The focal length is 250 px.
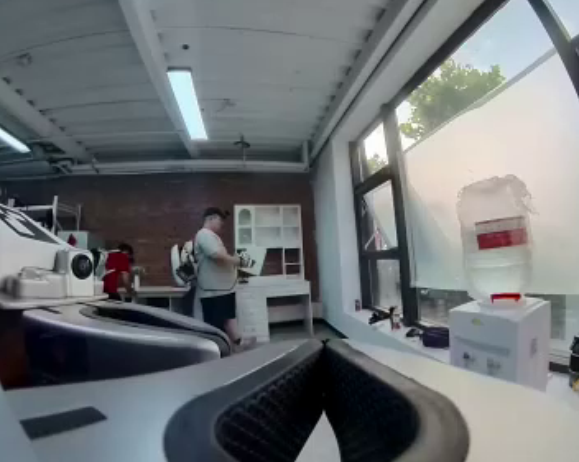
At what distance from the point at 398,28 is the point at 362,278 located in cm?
264.4

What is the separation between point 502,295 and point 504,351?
198mm

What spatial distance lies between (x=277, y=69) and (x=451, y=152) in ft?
5.863

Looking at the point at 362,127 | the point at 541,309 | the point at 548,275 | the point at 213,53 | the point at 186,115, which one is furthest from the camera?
the point at 362,127

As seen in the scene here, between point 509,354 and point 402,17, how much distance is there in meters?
2.114

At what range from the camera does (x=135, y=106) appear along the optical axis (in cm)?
257.8

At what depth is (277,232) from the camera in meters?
3.718

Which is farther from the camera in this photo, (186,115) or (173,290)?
(173,290)

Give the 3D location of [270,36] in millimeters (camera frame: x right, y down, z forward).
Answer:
(-205, -1632, 1795)

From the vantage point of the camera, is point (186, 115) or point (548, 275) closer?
point (548, 275)

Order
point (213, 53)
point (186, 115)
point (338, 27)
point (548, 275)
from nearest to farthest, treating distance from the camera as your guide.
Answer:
1. point (548, 275)
2. point (338, 27)
3. point (213, 53)
4. point (186, 115)

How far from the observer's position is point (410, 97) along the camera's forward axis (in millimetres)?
1989

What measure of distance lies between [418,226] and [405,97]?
124.7 centimetres

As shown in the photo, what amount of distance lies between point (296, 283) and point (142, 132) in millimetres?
3008

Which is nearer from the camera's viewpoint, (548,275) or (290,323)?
(548,275)

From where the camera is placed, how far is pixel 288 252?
3.749 m

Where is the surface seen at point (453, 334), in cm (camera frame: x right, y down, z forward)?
(63.1, 41.9, 81.8)

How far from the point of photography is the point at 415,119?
1.964 meters

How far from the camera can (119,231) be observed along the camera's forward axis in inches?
140.95

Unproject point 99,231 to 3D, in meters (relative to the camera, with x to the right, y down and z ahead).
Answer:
(-2.982, 0.021, 3.521)

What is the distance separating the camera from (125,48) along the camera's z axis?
173.9cm

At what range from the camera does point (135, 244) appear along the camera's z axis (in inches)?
141.64

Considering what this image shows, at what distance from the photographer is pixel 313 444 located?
3.786 feet
